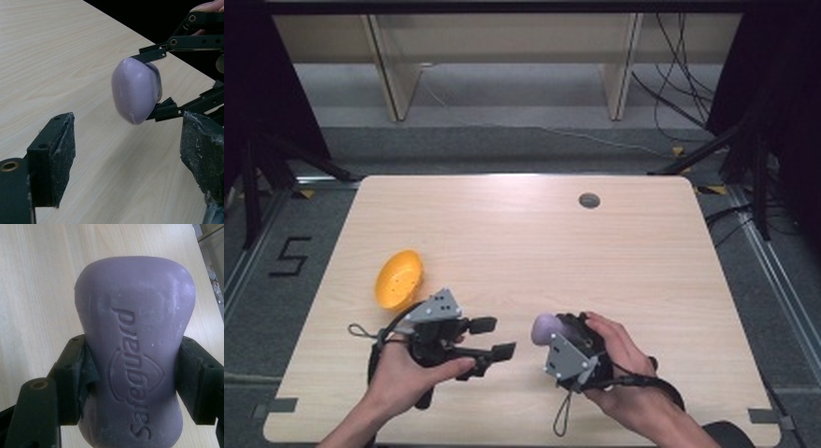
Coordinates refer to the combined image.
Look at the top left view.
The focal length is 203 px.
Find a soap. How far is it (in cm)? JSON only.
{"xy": [136, 89], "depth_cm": 15.7}
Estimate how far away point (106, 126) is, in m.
0.287
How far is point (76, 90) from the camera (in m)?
0.321
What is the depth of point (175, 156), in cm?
28.9
